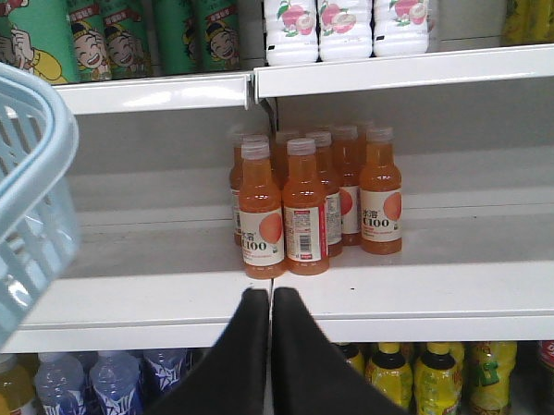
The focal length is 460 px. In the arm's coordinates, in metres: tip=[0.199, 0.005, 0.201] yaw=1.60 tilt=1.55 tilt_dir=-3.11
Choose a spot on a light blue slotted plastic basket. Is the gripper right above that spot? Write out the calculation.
Light blue slotted plastic basket: pixel (25, 129)
Going straight down, the gripper lands: below the picture
Gap right in the picture ≈ -0.142 m
Gap up in the picture ≈ 0.172 m
Picture right, in the arm's axes = (cos(yaw), sin(yaw)) = (cos(1.60), sin(1.60)) = (-0.029, 1.000)
Picture up, in the arm's axes = (-sin(yaw), cos(yaw)) = (-1.000, -0.029)
Move = gap right · picture right + gap up · picture up = -0.142 · (-0.029, 1.000) + 0.172 · (-1.000, -0.029) = (-0.168, -0.147) m
New position = tip + move = (0.199, 0.005) + (-0.168, -0.147) = (0.031, -0.142) m
Distance to move = √((-0.168)² + (-0.147)²) = 0.223 m
Lined up (within 0.02 m)? 0.223 ≥ 0.02, so no
